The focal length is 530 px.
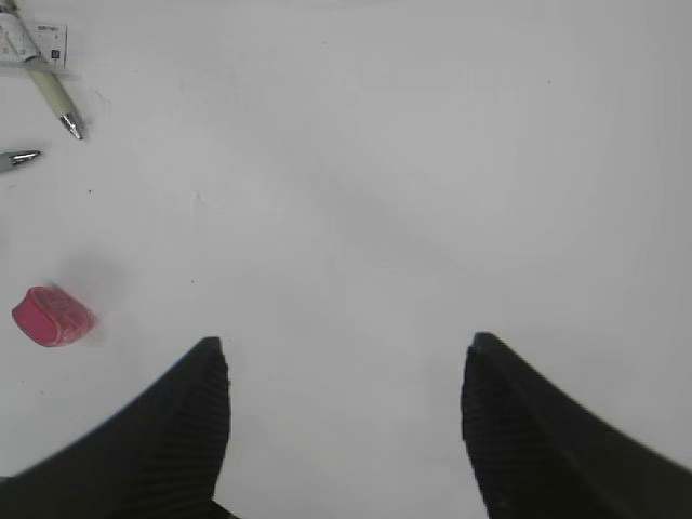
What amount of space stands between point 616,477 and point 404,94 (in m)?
0.30

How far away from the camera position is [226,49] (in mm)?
340

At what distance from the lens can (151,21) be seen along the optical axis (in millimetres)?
337

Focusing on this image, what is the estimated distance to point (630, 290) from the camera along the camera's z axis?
358 mm

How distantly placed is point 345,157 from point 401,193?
1.72 inches

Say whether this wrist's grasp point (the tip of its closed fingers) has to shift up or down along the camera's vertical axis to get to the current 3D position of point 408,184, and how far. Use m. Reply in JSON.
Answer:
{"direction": "up", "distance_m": 0.062}

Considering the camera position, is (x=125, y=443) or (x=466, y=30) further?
(x=466, y=30)

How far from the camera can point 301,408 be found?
35.4 cm

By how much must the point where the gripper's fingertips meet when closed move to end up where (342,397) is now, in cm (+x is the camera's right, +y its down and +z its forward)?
(-0.3, 8.0, 23.3)

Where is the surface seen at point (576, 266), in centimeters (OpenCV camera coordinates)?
(15.2, 1.8, 35.6)

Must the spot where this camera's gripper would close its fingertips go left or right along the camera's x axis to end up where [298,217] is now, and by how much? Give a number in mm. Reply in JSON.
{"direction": "left", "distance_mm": 31}

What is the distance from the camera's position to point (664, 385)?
1.191ft

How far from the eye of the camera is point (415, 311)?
0.35 metres

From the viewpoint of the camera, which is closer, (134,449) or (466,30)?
(134,449)

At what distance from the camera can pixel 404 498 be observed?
0.36 m

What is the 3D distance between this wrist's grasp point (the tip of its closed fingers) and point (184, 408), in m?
0.04

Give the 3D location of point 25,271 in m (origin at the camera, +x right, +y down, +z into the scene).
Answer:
(-0.206, 0.021, 0.342)

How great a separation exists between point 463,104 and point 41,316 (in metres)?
0.29

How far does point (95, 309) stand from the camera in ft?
1.13

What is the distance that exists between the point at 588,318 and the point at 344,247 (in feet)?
0.56

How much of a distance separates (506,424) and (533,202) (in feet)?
0.92

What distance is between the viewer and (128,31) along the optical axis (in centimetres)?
33.7

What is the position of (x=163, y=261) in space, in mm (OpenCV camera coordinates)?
(-120, 14, 345)

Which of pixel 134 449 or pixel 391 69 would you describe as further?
pixel 391 69

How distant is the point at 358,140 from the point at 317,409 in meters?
0.18
